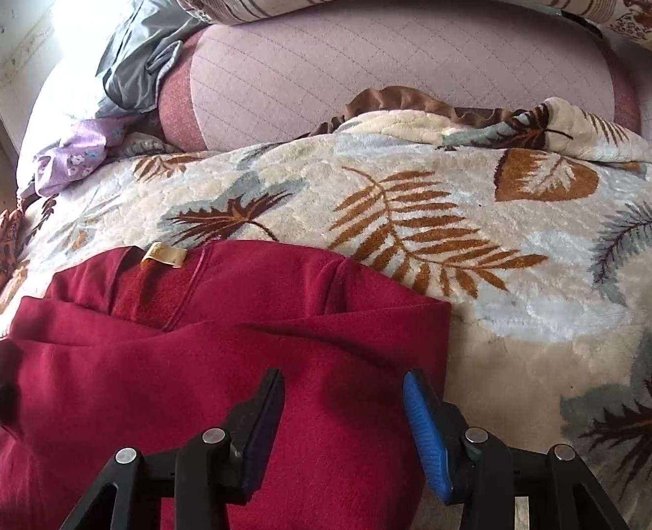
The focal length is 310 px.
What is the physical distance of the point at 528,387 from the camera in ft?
0.430

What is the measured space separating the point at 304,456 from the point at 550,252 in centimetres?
21.7

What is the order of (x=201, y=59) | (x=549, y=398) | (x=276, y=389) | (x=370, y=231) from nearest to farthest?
1. (x=276, y=389)
2. (x=549, y=398)
3. (x=370, y=231)
4. (x=201, y=59)

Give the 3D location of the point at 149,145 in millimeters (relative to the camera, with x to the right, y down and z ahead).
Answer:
(-281, -198, 408)

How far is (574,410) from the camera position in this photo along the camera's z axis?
0.114 metres

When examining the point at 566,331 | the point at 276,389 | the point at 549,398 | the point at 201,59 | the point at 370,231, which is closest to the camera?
the point at 276,389

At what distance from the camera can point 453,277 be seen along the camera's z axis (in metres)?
0.185

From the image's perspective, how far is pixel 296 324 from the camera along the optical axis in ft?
0.503

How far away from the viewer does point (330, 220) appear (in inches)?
9.63

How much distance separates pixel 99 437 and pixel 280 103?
410 mm

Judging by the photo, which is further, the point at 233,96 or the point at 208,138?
the point at 208,138

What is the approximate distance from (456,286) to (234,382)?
14.1 centimetres

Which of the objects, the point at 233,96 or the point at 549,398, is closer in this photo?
the point at 549,398

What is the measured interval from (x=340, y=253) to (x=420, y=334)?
0.090 metres

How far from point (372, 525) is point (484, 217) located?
22.4 centimetres

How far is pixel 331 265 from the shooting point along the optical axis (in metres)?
0.188

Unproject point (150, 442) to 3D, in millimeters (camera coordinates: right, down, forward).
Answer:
(-103, 98, 133)

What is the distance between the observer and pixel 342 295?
6.92 inches

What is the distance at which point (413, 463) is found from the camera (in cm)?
10.3

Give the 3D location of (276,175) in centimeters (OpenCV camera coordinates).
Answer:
(-5.1, -9.1, 30.2)

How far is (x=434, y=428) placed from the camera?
0.245ft

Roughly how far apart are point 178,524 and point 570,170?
16.41 inches

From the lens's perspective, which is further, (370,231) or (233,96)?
(233,96)
